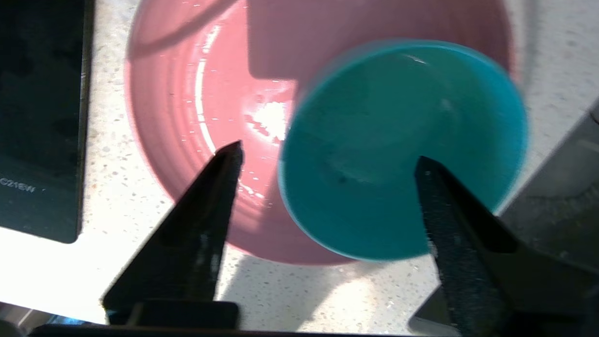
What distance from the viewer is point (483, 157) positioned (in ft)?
0.573

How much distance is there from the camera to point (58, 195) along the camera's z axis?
20.7 cm

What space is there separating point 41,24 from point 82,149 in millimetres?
71

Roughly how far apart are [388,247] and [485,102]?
0.309ft

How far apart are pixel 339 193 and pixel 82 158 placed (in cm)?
16.2

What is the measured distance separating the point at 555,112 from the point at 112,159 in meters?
0.278

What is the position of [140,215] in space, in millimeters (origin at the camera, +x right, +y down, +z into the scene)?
(-111, 33, 219)

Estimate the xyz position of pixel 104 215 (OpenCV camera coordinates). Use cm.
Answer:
(-13.6, 3.3, 21.8)

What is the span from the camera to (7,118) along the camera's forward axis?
18.3cm

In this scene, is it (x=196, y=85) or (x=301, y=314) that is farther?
(x=301, y=314)

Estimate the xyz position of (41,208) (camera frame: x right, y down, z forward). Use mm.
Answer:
(-175, 27, 211)

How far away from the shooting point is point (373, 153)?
0.196 meters

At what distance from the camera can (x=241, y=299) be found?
0.262m

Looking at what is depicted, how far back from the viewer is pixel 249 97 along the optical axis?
0.181 metres

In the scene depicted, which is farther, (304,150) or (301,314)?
(301,314)

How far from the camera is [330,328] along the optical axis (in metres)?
0.283

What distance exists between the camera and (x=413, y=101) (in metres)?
0.183

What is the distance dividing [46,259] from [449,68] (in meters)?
0.304

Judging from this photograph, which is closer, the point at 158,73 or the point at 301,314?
the point at 158,73

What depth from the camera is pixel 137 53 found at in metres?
0.161

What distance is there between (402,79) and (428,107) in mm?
24
